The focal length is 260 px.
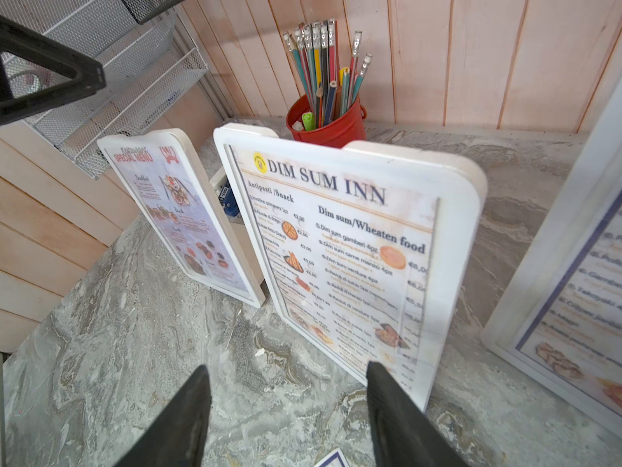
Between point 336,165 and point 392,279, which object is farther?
point 392,279

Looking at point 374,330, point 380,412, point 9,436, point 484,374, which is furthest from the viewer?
point 9,436

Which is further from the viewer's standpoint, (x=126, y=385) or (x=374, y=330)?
(x=126, y=385)

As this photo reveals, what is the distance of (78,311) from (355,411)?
1.824 feet

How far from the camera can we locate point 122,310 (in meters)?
0.438

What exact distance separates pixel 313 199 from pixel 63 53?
17.8 centimetres

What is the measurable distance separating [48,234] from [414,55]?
0.775 meters

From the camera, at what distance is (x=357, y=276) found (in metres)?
0.164

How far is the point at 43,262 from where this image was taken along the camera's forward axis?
53.1 centimetres

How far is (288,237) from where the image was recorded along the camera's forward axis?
0.195 meters

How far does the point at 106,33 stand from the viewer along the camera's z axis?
0.442 m

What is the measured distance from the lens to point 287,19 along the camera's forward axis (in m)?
0.446

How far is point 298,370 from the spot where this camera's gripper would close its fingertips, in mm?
209

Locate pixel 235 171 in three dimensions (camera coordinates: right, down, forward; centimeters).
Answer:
(-5.9, -4.5, 19.6)

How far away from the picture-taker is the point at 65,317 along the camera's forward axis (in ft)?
1.599

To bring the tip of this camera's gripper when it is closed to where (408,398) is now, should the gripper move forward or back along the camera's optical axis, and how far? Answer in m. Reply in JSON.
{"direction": "back", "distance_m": 0.018}

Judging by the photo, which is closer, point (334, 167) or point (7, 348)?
point (334, 167)

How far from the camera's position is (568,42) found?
0.295 m

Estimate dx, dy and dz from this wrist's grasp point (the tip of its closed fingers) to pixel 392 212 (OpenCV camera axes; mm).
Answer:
(42, -58, 22)

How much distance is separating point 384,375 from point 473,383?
199 millimetres

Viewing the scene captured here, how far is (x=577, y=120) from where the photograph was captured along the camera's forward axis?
0.339 meters

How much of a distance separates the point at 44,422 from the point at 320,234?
528 mm

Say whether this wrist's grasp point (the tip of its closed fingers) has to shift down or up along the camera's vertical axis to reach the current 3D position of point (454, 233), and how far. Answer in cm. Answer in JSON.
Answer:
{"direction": "up", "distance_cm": 5.0}

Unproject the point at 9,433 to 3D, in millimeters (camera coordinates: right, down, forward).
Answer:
(-478, 296, 377)

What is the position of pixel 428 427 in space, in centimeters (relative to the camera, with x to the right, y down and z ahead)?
(2.9, 4.5, 6.8)

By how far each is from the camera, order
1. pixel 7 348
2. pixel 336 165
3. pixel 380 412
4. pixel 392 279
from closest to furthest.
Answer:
pixel 380 412 < pixel 336 165 < pixel 392 279 < pixel 7 348

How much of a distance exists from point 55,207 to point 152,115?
0.932ft
